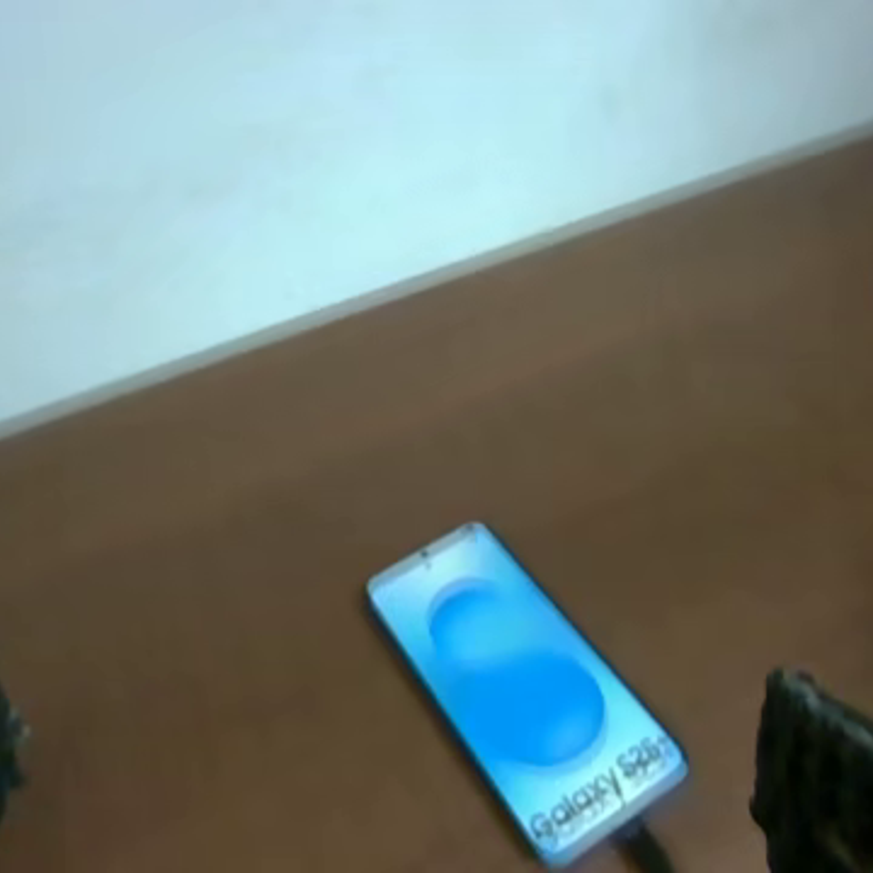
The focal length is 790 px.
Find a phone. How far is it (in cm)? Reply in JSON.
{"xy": [578, 760], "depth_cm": 32.7}
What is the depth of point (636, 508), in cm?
43.1
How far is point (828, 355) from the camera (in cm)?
49.6
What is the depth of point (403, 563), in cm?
41.6
